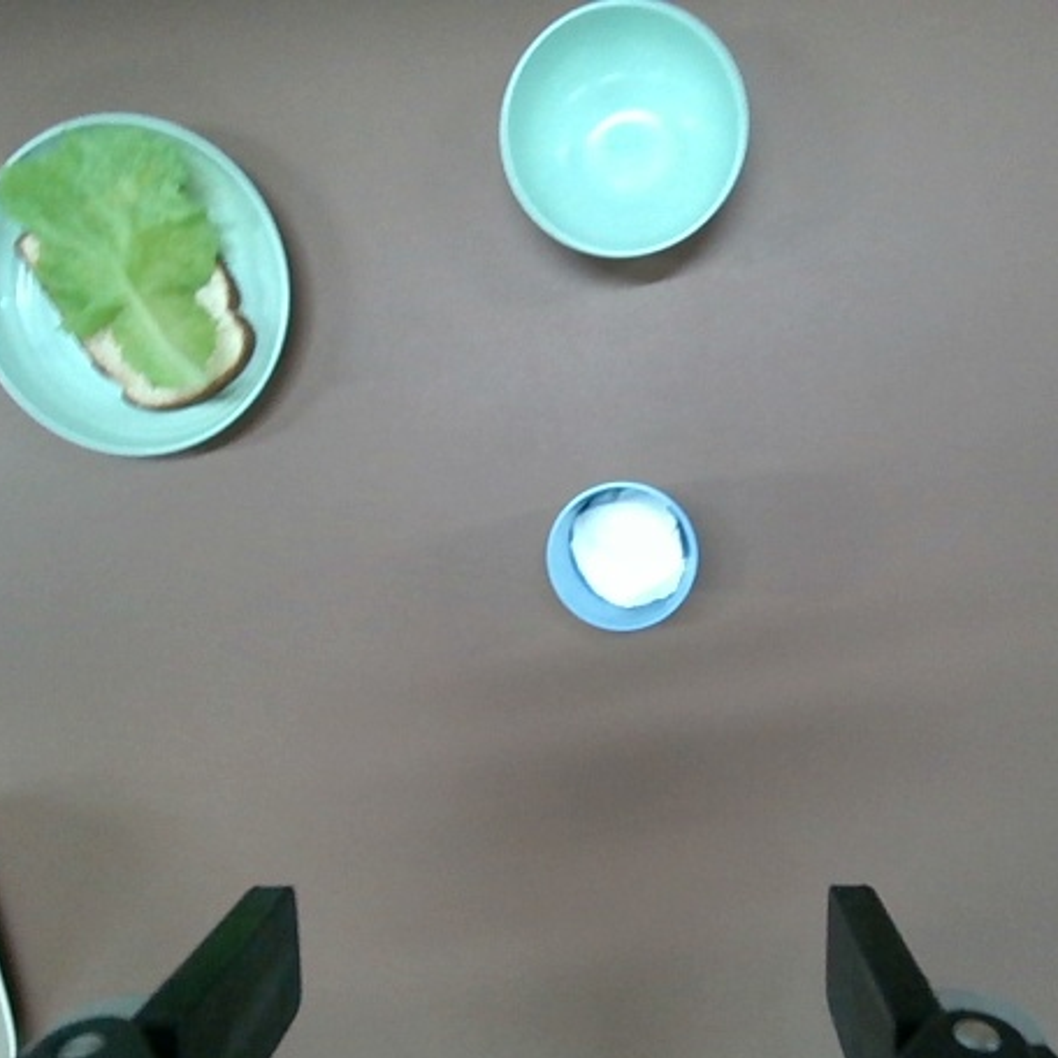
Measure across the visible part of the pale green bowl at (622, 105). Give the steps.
Physical span ≈ 13.7 cm
Edge pixels: (502, 128), (748, 128)
Apparent span = 748 - 502 = 246 px
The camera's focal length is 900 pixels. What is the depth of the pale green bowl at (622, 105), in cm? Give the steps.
Distance = focal length · physical span / apparent span = 900 · 13.7 / 246 = 50.1 cm
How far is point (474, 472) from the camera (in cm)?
57.3
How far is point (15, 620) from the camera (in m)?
0.599
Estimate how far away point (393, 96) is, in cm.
54.2
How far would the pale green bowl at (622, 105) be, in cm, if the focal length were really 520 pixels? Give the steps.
Distance = focal length · physical span / apparent span = 520 · 13.7 / 246 = 29.0 cm
